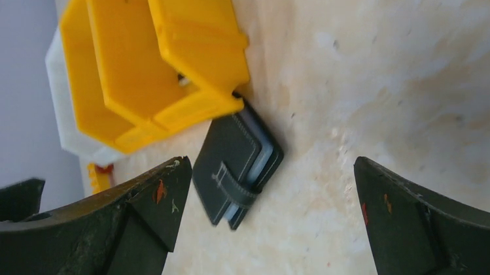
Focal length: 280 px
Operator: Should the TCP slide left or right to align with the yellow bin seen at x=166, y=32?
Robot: Left
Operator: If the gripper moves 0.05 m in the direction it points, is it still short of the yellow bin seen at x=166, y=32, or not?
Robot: Yep
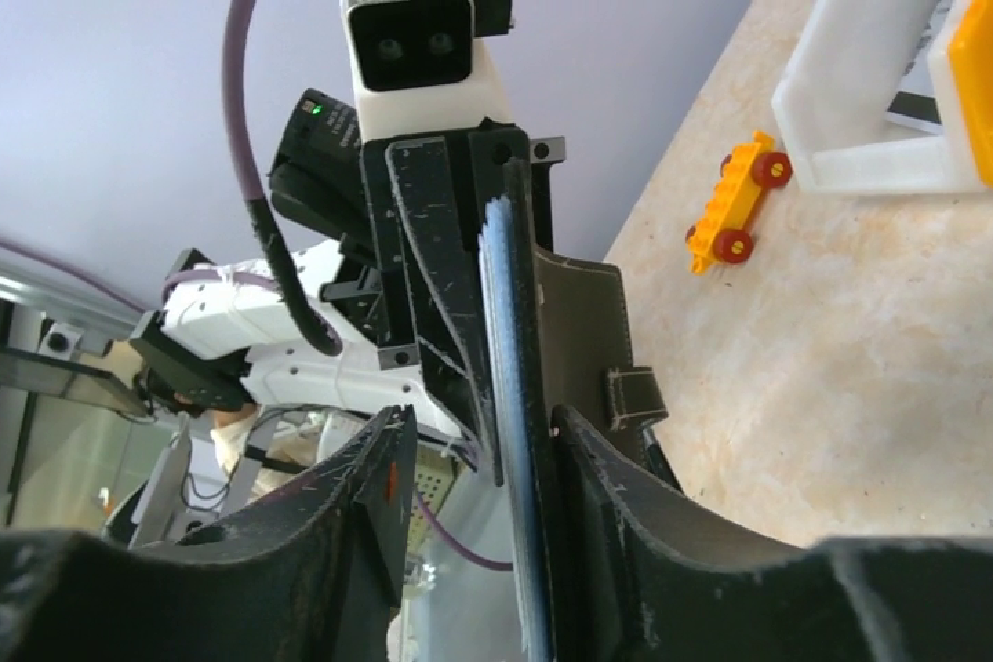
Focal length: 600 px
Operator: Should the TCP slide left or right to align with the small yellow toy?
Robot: Right
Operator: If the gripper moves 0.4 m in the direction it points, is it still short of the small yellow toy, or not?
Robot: Nope
